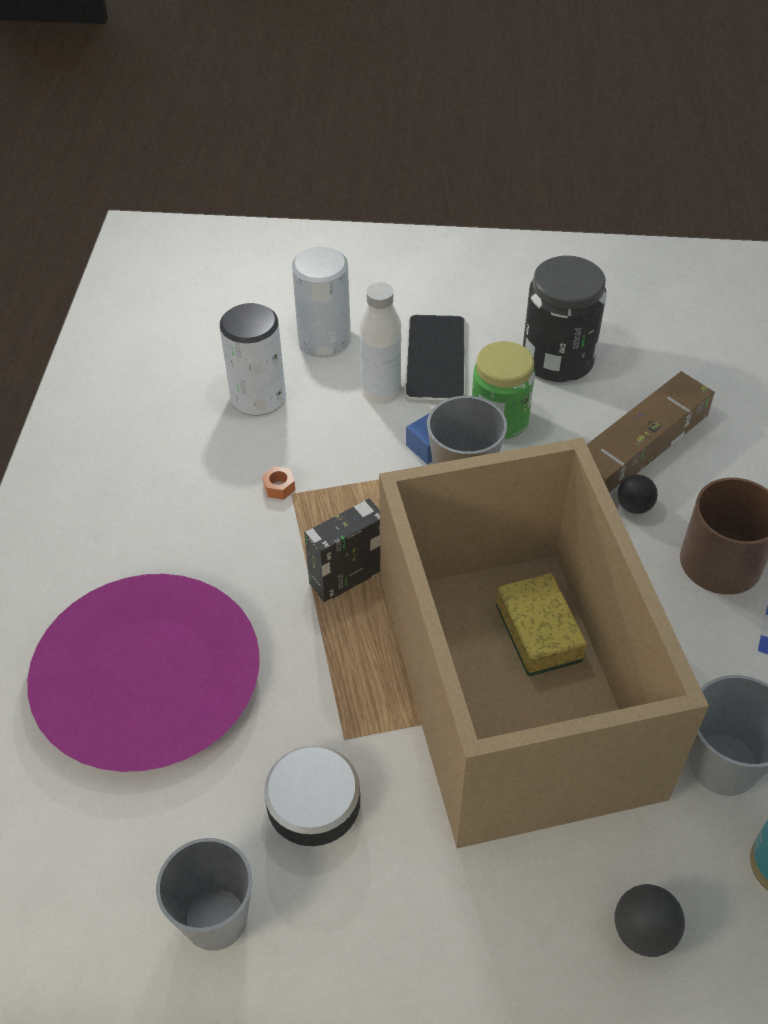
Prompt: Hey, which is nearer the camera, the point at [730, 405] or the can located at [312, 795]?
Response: The can located at [312, 795]

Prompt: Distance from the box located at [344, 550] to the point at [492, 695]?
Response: 0.202 m

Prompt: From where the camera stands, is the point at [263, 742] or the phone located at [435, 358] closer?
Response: The point at [263, 742]

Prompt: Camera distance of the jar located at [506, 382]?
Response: 1.260 m

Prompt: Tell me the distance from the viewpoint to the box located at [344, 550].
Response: 1.144 m

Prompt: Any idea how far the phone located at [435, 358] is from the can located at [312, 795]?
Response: 0.602 m

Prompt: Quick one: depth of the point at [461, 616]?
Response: 1.173 m

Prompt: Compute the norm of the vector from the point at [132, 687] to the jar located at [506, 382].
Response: 0.510 m

